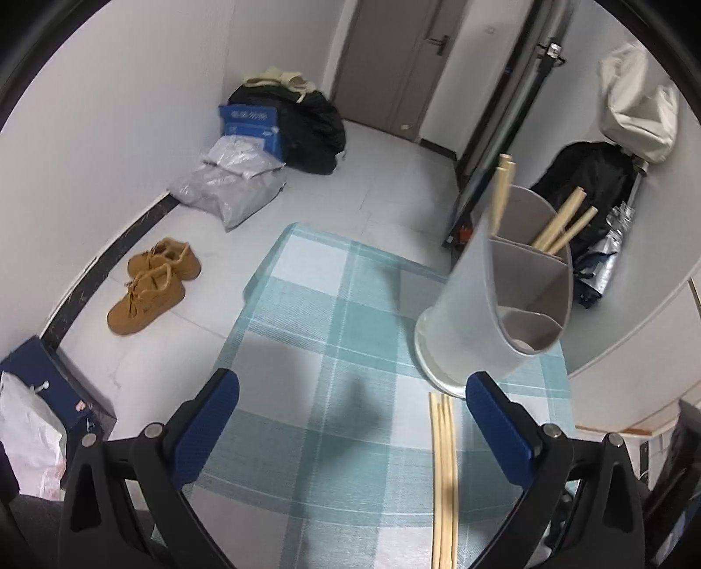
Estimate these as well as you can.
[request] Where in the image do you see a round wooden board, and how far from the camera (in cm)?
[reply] Not in frame.
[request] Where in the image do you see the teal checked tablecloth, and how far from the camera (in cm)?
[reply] (333, 333), 25.9 centimetres
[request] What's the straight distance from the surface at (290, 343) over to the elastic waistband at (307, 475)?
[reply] Can't see any elastic waistband.
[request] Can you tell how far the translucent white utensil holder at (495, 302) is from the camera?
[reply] Around 16.3 centimetres.
